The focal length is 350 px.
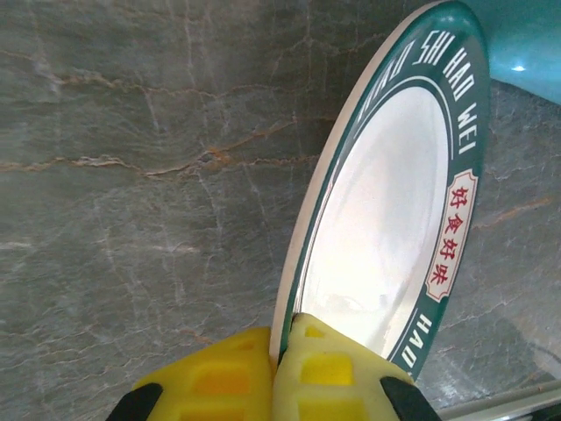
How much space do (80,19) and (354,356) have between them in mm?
119

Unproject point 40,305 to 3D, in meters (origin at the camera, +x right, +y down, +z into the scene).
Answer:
(-0.089, 0.036, 0.130)

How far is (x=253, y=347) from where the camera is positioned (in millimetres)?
76

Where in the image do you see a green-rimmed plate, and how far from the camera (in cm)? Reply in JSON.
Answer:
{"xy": [386, 228], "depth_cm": 17.2}

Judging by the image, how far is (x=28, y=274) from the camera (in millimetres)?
124

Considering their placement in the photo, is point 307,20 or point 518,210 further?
point 518,210

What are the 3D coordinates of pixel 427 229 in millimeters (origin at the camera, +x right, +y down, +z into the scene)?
(83, 10, 188)

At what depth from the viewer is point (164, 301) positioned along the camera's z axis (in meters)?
0.149

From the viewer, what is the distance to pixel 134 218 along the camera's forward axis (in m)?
0.131

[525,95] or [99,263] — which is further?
[525,95]

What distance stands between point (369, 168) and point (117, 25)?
0.108 m

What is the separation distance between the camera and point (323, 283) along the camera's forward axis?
16.1 centimetres

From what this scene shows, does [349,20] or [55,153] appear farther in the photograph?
[349,20]

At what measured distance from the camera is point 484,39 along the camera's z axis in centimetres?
13.9

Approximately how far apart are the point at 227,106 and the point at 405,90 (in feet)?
0.228

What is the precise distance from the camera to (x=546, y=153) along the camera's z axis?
0.217 m

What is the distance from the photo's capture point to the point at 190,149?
0.130 metres

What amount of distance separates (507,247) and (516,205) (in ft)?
0.108
